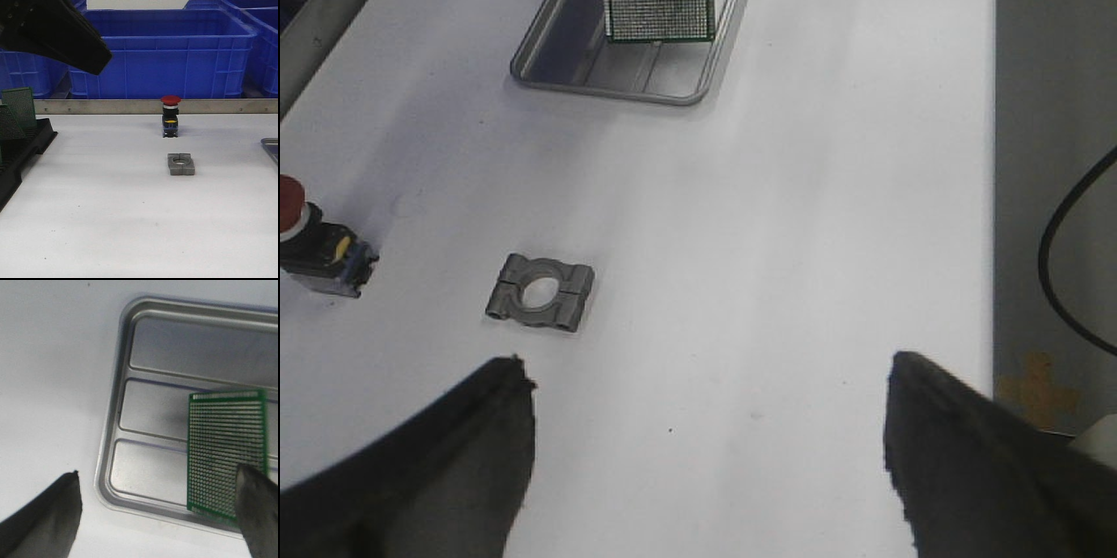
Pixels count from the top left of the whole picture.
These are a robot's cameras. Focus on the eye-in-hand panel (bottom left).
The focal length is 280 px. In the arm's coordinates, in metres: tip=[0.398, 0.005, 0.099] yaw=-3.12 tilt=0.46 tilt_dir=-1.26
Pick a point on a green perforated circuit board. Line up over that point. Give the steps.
Green perforated circuit board: pixel (223, 448)
Going straight down, the gripper lands at: (172, 468)
Error right in the image ≈ 0.034 m
Error up in the image ≈ 0.013 m
Image right, in the arm's axes = (cos(yaw), sin(yaw)) = (cos(-3.12), sin(-3.12)) = (-1.000, -0.022)
Image up, in the arm's axes = (-sin(yaw), cos(yaw)) = (0.022, -1.000)
Move = error right · image right + error up · image up = 0.034 · (-1.000, -0.022) + 0.013 · (0.022, -1.000) = (-0.034, -0.014) m
New position = tip + move = (0.398, 0.005) + (-0.034, -0.014) = (0.364, -0.009) m
Length of the move = √((-0.034)² + (-0.014)²) = 0.037 m
Lined up before the move (within 0.02 m)? 0.037 ≥ 0.02, so no
